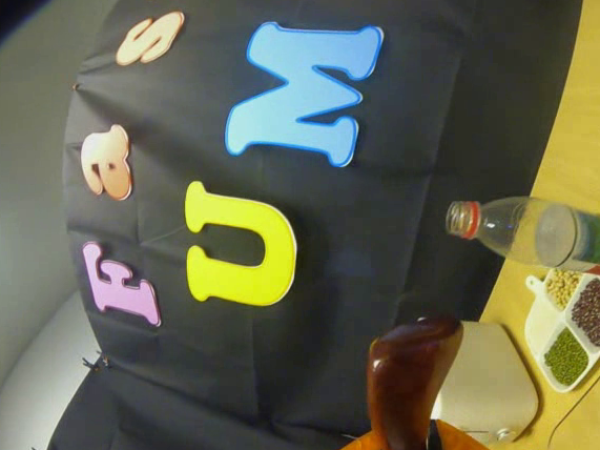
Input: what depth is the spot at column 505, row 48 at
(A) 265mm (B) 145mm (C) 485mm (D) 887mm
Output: C
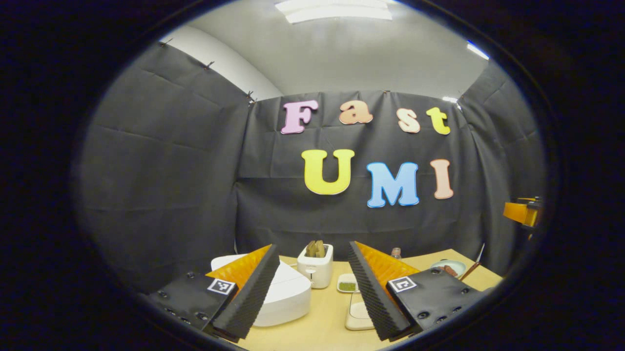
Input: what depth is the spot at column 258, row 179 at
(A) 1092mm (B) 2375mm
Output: A
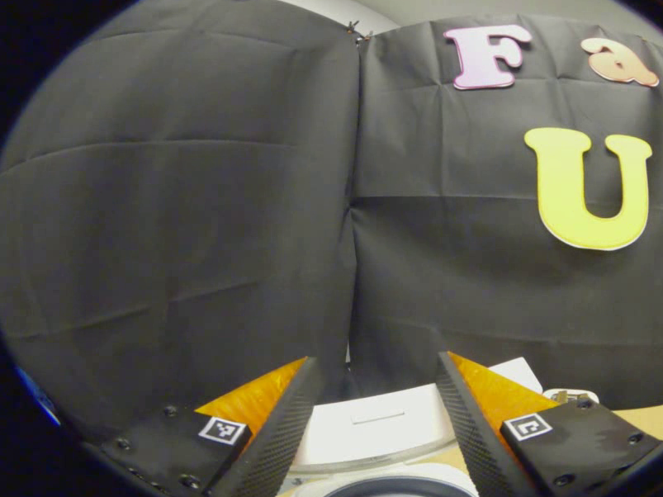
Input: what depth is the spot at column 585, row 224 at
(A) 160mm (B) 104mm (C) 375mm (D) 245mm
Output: C
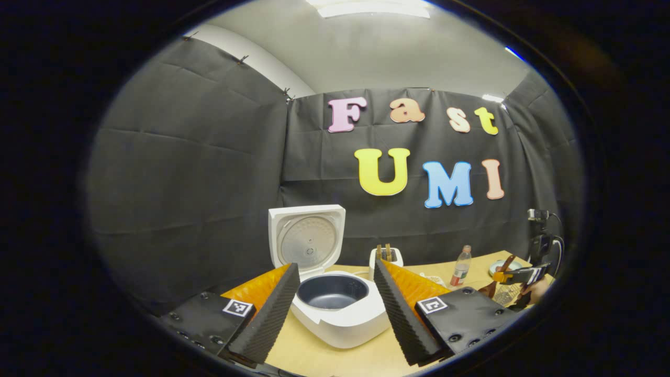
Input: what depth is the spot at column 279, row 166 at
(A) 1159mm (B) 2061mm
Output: A
